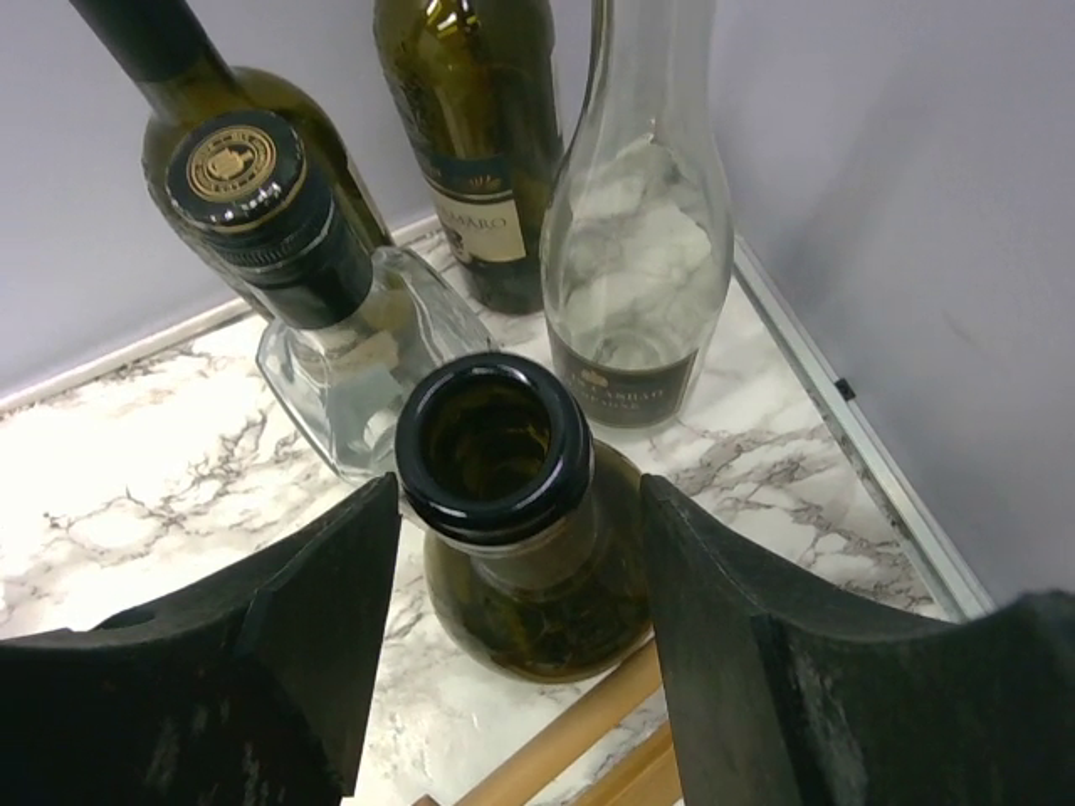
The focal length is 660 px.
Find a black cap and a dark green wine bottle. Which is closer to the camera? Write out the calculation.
Black cap: at (244, 185), depth ≈ 12.7 cm
Dark green wine bottle: at (155, 37), depth ≈ 19.1 cm
Depths: 12.7 < 19.1
Closer to the camera: black cap
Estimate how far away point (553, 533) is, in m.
0.098
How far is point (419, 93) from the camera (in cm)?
27.1
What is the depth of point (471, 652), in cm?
19.0
